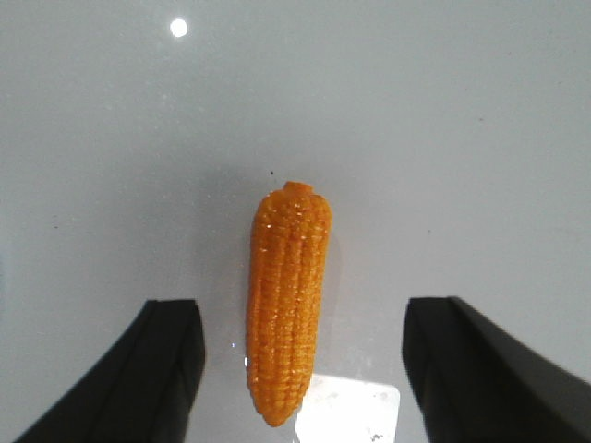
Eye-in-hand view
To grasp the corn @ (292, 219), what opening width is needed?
3.9 cm
